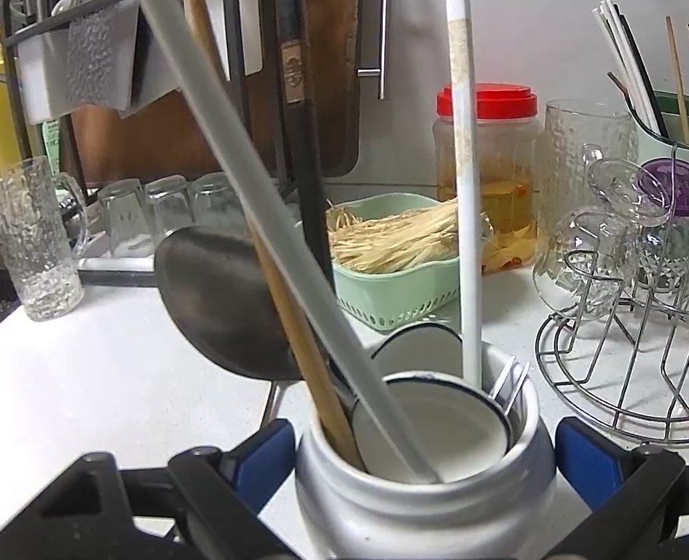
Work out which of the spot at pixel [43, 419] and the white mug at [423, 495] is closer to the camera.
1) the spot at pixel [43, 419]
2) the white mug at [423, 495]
2

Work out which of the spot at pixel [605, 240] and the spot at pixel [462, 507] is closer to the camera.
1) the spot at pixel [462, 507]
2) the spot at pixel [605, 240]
1

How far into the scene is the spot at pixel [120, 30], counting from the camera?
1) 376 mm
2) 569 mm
1

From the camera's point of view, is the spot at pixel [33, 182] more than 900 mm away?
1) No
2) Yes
1

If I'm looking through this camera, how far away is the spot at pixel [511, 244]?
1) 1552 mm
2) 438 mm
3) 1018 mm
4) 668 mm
2

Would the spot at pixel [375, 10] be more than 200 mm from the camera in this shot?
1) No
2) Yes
2

